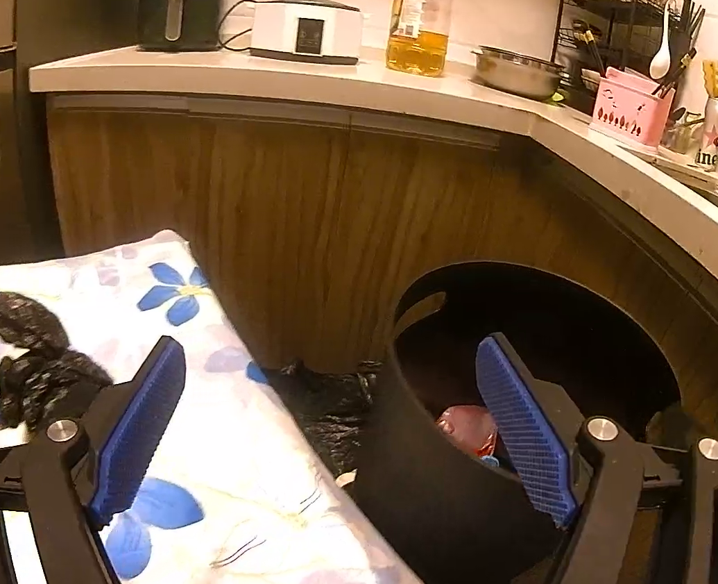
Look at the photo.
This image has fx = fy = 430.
1. Along the camera's viewing axis, how much farther is pixel column 300, row 32 than the crumpled black plastic bag at column 38, row 369? (Unit: centimeters) Return JSON.
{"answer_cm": 59.8}
2. Measure the straight-line distance from the crumpled black plastic bag at column 38, row 369 to pixel column 324, row 119. (Unit: centimeters) Return JSON.
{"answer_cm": 62.9}
3. I'm trying to figure out if pixel column 155, row 68 or pixel column 614, row 15 is closer to the camera. Which? Return JSON.
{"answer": "pixel column 155, row 68"}
4. Is pixel column 1, row 269 nearer than 80 centimeters to the camera or not? Return JSON.
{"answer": true}
5. Distance of pixel column 193, row 290 from the lens? (Unit: centimeters) Return JSON.
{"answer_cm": 39.3}
6. Which is at less depth: pixel column 248, row 370 or pixel column 324, row 119? Return JSON.
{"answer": "pixel column 248, row 370"}
